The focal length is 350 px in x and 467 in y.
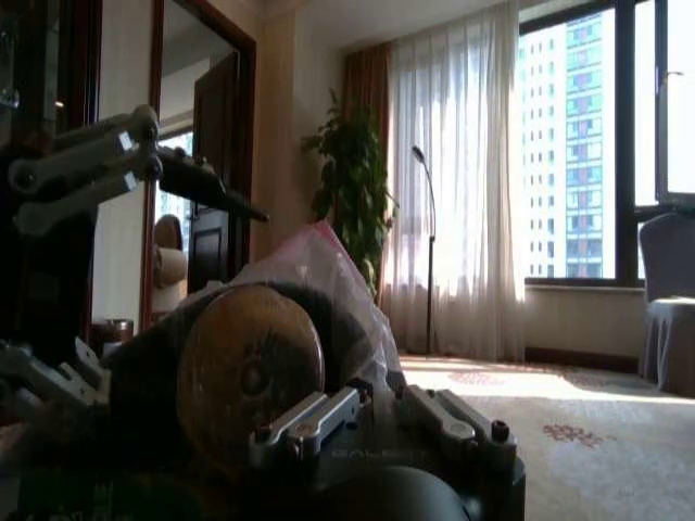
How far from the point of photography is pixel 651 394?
2.007 metres

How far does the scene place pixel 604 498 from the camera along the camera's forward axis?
97.9 cm

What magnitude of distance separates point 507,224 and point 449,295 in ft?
2.237

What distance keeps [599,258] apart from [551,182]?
60.6cm

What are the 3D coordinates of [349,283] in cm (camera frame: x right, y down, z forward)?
(0.0, 0.8, 24.5)

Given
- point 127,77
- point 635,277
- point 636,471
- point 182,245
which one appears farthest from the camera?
point 182,245

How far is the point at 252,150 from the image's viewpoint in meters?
3.099

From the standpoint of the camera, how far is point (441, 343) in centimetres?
323.2

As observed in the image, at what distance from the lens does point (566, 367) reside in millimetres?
2751

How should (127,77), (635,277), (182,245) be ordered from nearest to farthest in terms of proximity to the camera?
(127,77) → (635,277) → (182,245)

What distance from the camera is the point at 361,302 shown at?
0.239 meters

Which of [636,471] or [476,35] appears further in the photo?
[476,35]

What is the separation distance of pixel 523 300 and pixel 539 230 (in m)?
0.496

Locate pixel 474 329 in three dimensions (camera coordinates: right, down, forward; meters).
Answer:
(1.082, 0.403, 3.073)

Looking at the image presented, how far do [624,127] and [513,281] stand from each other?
49.70 inches

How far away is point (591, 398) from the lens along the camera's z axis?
1.915 m

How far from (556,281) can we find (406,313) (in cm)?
129.4

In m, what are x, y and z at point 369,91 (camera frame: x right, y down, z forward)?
(0.206, -1.362, 3.637)

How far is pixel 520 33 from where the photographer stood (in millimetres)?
3207

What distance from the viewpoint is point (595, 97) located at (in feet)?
9.545

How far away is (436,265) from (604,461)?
85.01 inches

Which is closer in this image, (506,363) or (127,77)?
(127,77)

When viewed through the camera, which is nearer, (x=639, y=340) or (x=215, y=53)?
(x=639, y=340)
